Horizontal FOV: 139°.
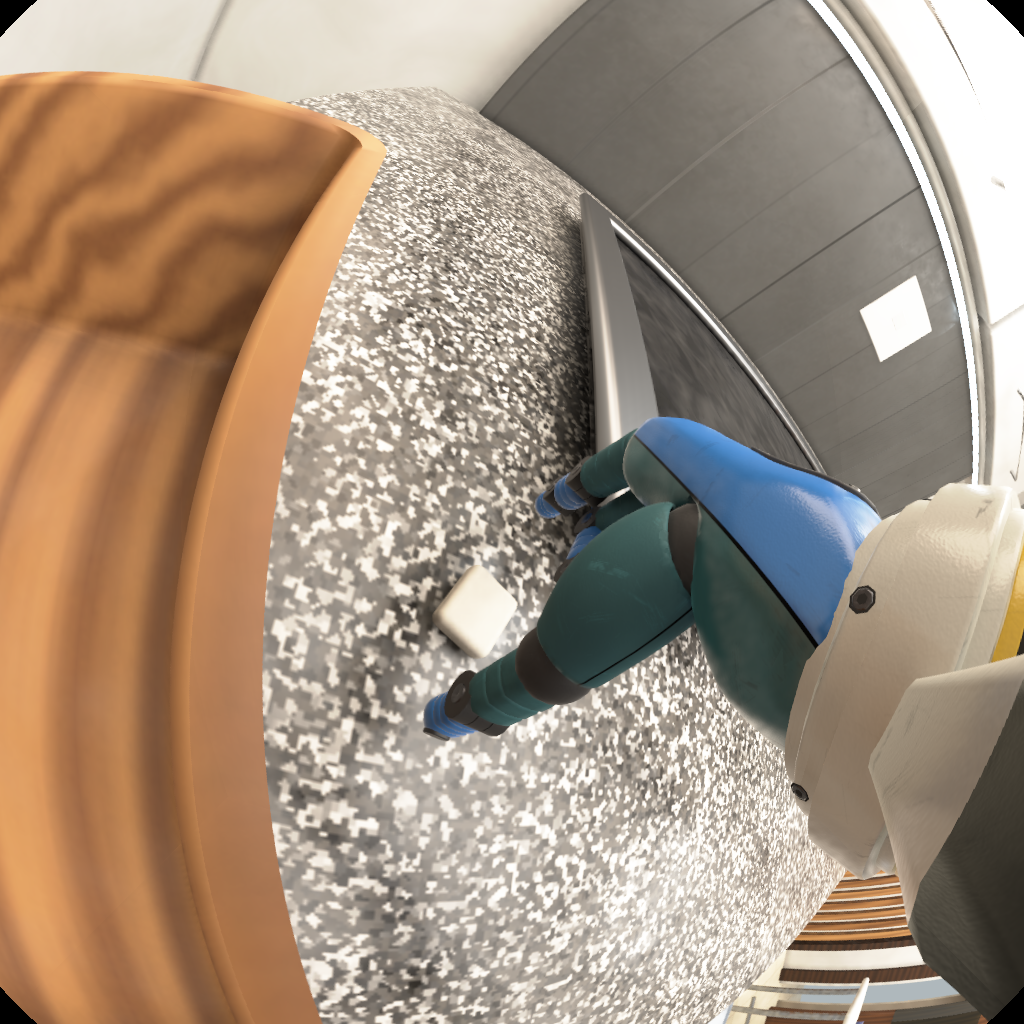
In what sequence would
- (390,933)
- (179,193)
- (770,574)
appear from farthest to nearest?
(390,933) > (179,193) > (770,574)

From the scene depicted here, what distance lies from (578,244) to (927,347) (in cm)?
150.7

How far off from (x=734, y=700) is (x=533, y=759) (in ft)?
0.489

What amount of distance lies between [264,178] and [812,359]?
1.600m

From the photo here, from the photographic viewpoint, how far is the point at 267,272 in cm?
12.2

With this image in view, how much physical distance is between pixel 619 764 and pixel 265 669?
0.194 metres

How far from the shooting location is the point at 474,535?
21.2cm

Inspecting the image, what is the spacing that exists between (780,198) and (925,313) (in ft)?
2.395

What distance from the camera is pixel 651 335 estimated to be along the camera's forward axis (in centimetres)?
42.7

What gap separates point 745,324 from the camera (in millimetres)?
1104

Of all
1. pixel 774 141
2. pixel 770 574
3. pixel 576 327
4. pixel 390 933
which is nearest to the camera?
pixel 770 574

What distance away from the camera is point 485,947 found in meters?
0.117

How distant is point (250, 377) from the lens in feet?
0.148

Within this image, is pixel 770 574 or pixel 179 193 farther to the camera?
pixel 179 193

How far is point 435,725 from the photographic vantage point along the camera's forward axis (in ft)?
0.416

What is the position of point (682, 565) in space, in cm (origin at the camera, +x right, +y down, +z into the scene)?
(3.4, 1.1, 7.9)

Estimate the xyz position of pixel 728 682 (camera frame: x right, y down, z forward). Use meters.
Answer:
(0.037, 0.029, 0.062)

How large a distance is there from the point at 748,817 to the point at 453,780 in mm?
309

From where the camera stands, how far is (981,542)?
26 millimetres

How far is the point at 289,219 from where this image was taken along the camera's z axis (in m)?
0.107

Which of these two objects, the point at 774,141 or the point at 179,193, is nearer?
the point at 179,193

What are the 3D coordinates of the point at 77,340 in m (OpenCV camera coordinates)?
(-0.191, -0.075, 0.102)
